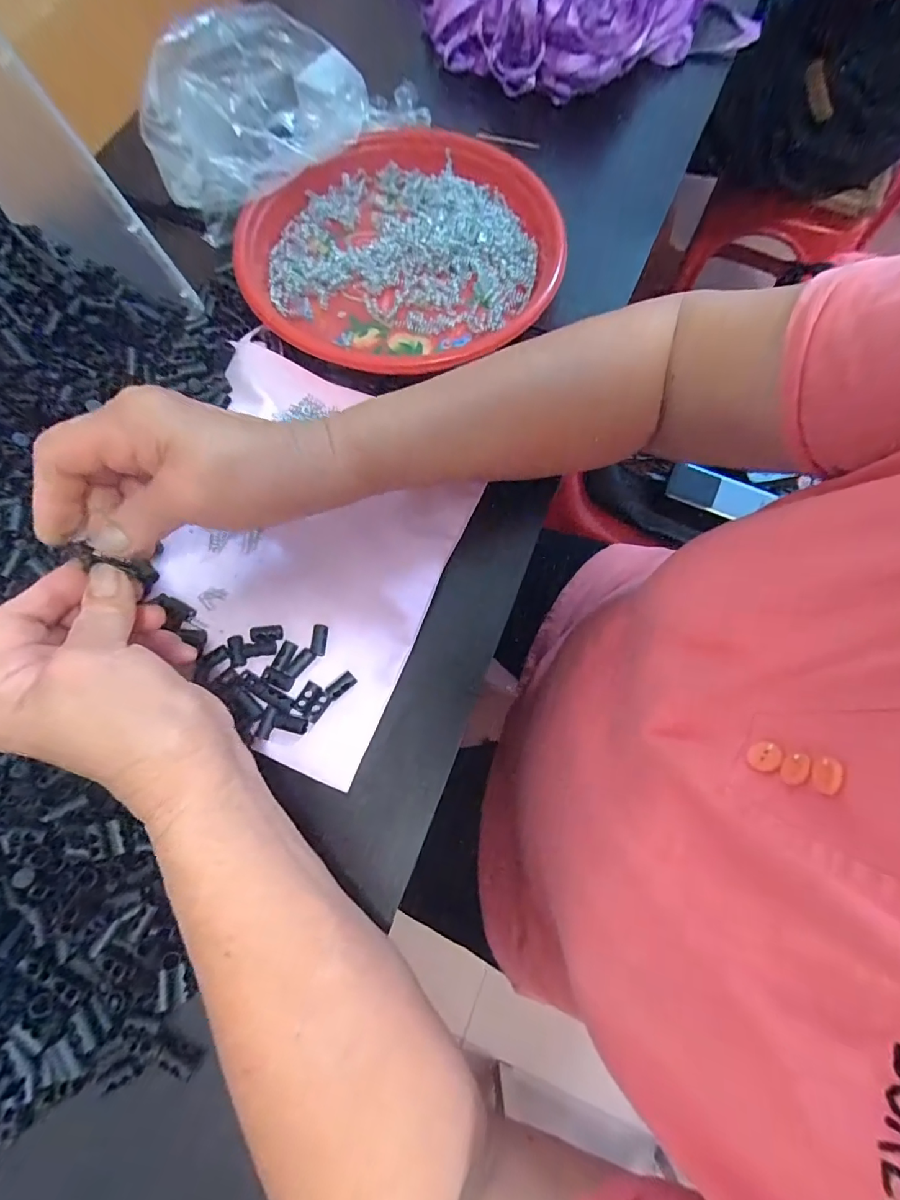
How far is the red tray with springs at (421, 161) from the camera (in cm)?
36.2
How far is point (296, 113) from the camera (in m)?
0.325
